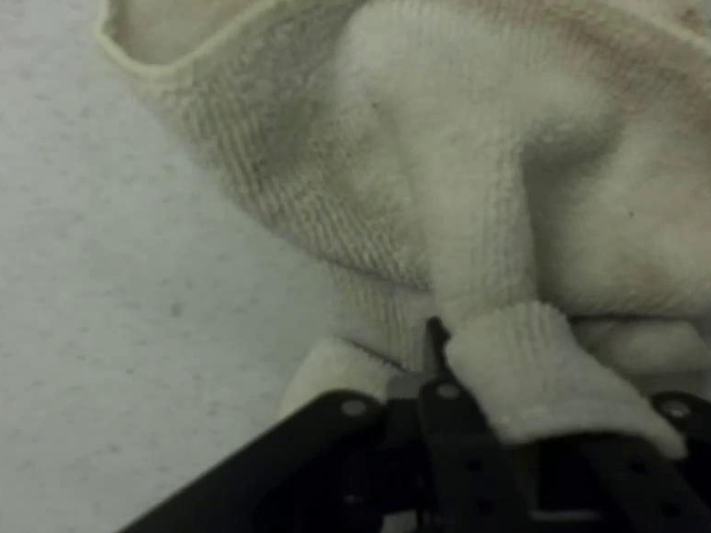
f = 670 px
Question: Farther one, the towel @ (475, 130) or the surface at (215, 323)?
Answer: surface at (215, 323)

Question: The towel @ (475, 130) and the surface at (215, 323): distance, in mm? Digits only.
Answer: 97

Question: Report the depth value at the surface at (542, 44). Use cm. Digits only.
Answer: 15.4

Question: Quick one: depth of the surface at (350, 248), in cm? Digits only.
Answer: 17.2

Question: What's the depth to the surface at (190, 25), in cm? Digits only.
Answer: 15.7

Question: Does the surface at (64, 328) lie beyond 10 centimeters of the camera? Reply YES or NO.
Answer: YES.

